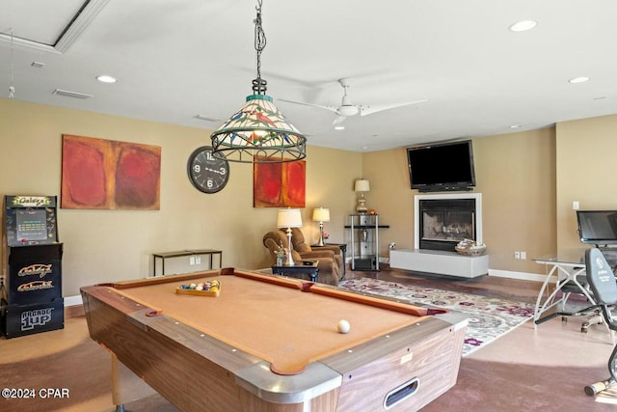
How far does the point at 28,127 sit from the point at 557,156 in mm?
6764

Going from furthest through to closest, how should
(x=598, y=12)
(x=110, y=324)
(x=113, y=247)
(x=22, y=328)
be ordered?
(x=113, y=247)
(x=22, y=328)
(x=598, y=12)
(x=110, y=324)

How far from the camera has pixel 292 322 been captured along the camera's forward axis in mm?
1742

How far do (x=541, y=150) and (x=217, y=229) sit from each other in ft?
16.9

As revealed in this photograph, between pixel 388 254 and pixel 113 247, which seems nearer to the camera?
pixel 113 247

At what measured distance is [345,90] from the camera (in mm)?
3795

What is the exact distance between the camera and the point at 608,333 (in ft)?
11.9

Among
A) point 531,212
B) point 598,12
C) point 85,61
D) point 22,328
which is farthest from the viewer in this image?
point 531,212

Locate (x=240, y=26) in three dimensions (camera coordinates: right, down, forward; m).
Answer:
(-0.46, -1.20, 2.56)

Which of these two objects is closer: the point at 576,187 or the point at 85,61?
the point at 85,61

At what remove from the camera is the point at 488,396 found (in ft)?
8.15

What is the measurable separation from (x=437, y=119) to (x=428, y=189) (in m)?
2.14

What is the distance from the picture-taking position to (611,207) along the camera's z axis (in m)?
4.89

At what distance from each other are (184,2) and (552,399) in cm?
334

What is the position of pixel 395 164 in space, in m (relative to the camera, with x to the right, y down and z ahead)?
(1.76, -0.84, 7.72)

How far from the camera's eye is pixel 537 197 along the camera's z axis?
595 cm

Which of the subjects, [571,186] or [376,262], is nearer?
[571,186]

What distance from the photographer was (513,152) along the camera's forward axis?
6.21m

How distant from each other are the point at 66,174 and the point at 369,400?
4.65 m

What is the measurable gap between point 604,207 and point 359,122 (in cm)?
338

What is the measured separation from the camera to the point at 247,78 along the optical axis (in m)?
3.55

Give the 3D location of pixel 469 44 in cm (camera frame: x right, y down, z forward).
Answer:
(121, -121, 287)

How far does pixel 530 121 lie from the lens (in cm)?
534
